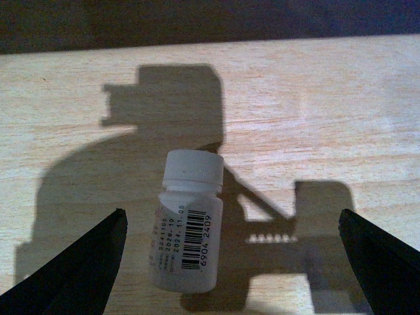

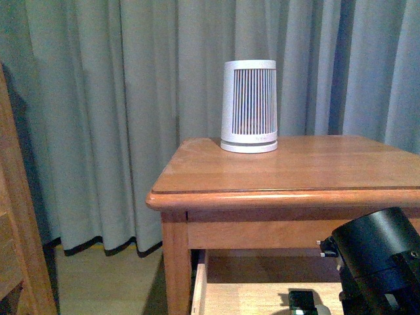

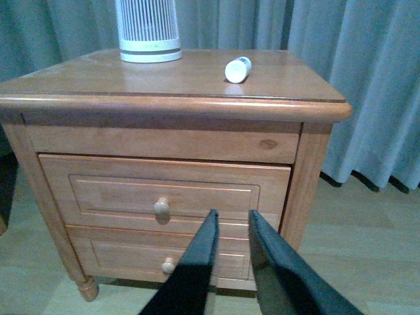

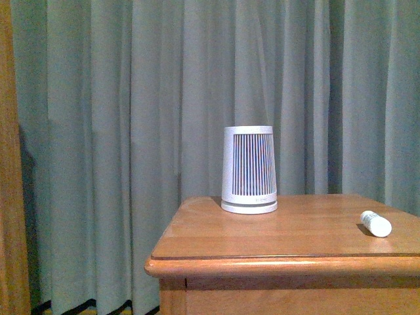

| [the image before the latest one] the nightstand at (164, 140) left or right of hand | left |
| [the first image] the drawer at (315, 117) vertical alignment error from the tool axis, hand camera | 0.8 inches up |
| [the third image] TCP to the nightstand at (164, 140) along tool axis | 9.7 inches |
